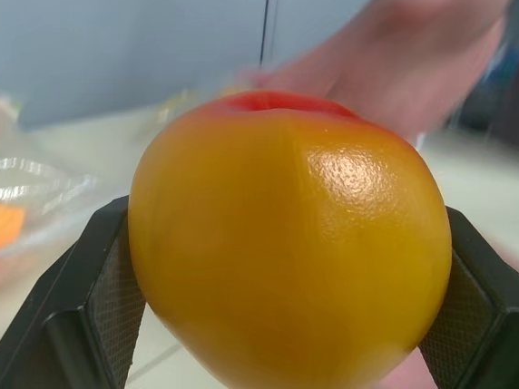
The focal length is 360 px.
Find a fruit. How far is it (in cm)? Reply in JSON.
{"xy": [288, 243], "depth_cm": 5.6}
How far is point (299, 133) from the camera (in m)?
0.061
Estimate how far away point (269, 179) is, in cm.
5.8
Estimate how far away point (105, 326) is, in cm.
6.4
